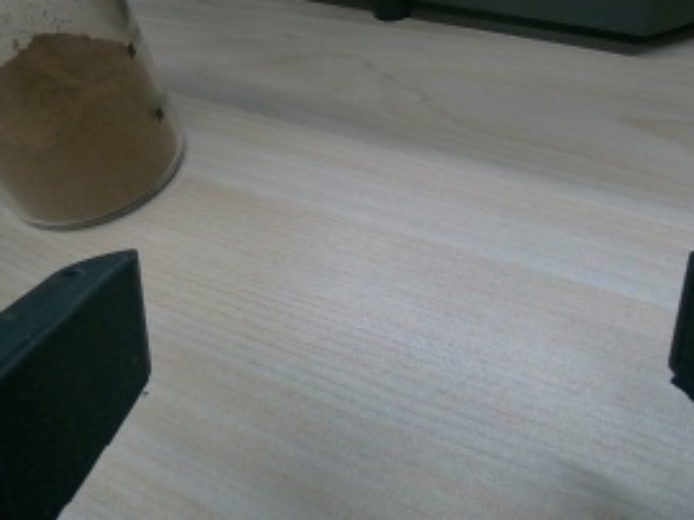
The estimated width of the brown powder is 6.7cm.
